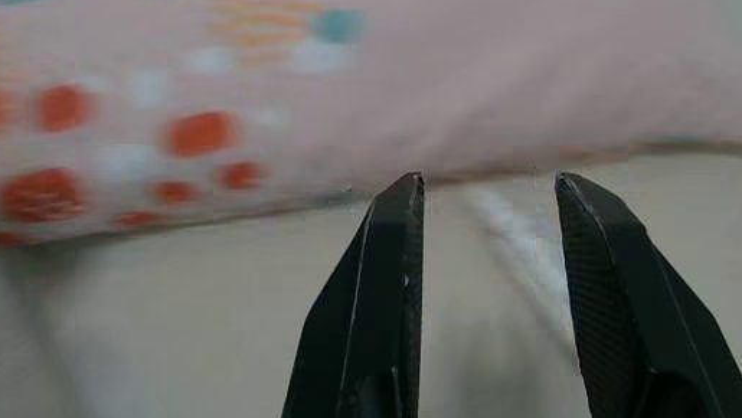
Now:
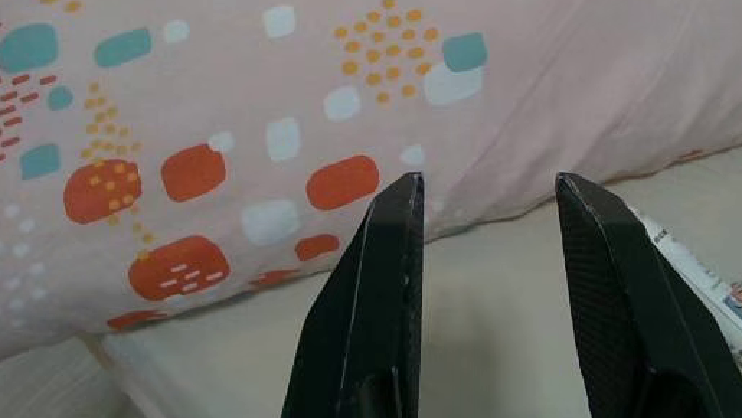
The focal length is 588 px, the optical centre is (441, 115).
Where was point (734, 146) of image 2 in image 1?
[625, 154]
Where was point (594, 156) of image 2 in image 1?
[458, 142]
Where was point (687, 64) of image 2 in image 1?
[566, 61]
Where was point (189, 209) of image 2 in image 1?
[52, 141]
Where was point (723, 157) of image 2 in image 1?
[617, 165]
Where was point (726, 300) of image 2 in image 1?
hidden
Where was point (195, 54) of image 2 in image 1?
[83, 2]
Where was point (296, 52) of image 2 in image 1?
[175, 10]
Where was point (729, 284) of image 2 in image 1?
hidden
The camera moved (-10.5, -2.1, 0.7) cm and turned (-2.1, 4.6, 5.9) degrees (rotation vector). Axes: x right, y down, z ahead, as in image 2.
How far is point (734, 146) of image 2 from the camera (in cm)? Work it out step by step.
In image 1: (625, 154)
Lens distortion: small
Without the rotation = (625, 154) rotated by (2.1, -4.6, -5.9) degrees = (576, 116)
Parallax in x = 576 - 734 = -158 px
Pixels from centre = 576 - 441 = 135 px
Depth = (focal length · move right - pixels from centre · move ahead) / parallax = (588 · (-10.5) - 135 · 0.7) / (-158) = (-6174 - 94.5) / (-158) = -6268.5 / (-158) = 39.7 cm
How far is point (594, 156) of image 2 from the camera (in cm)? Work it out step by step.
In image 1: (458, 142)
Lens distortion: small
Without the rotation = (458, 142) rotated by (2.1, -4.6, -5.9) degrees = (412, 121)
Parallax in x = 412 - 594 = -182 px
Pixels from centre = 412 - 441 = -29 px
Depth = (focal length · move right - pixels from centre · move ahead) / parallax = (588 · (-10.5) - (-29) · 0.7) / (-182) = (-6174 - (-20.3)) / (-182) = -6153.7 / (-182) = 33.8 cm
